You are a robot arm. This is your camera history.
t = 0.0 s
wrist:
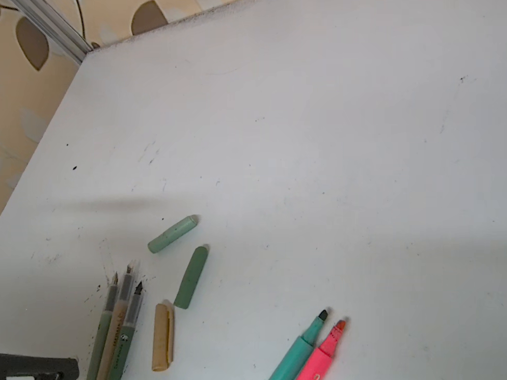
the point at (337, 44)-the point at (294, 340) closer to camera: The point at (294, 340)
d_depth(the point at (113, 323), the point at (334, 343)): 0.124 meters
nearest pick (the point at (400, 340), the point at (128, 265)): The point at (400, 340)
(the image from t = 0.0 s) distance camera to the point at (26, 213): 0.583 meters
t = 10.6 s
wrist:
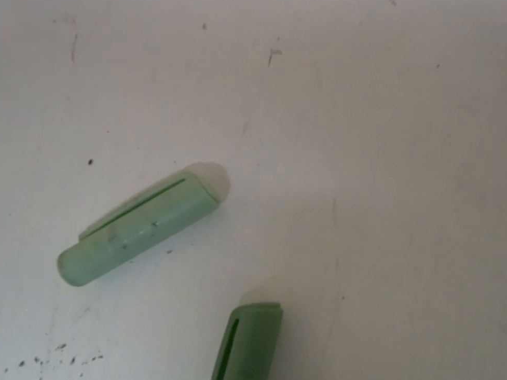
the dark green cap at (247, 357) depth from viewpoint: 0.096 meters
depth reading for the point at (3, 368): 0.136 meters
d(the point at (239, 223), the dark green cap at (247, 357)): 0.042 meters
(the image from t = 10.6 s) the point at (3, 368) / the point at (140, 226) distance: 0.077 meters
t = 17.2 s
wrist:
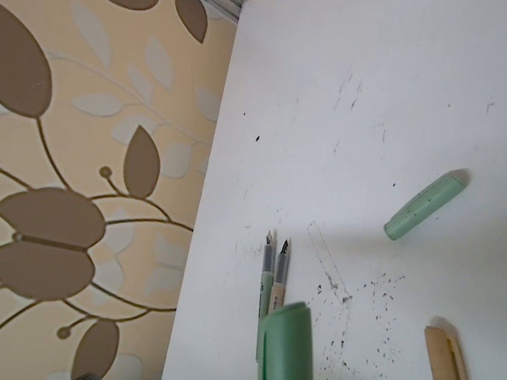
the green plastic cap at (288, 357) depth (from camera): 0.083 meters
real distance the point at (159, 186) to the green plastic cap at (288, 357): 0.556 meters
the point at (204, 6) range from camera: 0.685 meters
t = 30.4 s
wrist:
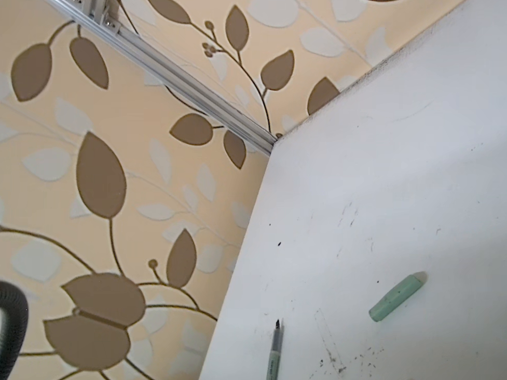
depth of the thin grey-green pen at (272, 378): 0.406 meters
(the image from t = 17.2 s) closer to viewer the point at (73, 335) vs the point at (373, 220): The point at (373, 220)
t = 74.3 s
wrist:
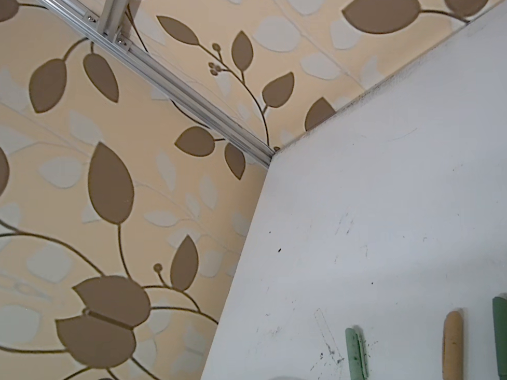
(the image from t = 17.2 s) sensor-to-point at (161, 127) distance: 0.624 meters
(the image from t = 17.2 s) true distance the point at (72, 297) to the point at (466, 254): 0.525 meters
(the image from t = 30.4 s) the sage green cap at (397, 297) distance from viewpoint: 0.307 meters
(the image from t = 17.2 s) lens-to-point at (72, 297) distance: 0.526 meters
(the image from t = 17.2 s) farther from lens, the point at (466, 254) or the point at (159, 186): The point at (159, 186)
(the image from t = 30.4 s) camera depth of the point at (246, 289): 0.586 meters
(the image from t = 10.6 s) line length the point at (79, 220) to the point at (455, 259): 0.133 meters
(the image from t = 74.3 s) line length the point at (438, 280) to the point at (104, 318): 0.555 meters
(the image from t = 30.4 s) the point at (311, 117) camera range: 0.698 meters
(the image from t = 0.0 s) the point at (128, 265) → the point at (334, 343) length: 0.259 meters
